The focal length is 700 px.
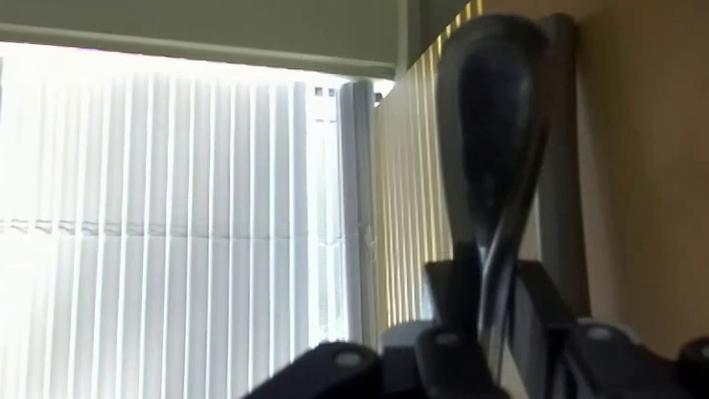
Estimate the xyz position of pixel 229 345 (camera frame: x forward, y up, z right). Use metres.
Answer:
(0.698, -0.146, -0.124)

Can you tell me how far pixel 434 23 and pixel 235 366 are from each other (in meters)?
0.439

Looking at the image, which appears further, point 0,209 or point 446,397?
point 0,209

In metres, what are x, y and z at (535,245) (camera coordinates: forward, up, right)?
(0.352, -0.023, 0.091)

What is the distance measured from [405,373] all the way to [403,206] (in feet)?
1.709

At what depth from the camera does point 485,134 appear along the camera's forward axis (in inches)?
6.00

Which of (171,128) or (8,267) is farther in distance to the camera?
(171,128)

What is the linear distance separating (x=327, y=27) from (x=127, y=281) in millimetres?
341

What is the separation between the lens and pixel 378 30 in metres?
0.791

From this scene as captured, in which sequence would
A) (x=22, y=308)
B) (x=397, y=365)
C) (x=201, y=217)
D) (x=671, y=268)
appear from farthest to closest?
(x=201, y=217) > (x=22, y=308) > (x=671, y=268) > (x=397, y=365)

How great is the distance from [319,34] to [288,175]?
158 mm

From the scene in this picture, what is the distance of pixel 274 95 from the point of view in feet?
2.514

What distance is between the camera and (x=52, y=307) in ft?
2.174

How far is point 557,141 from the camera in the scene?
1.155 ft

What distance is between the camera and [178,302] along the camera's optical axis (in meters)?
0.695

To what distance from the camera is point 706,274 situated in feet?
0.918

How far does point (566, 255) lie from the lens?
13.29 inches
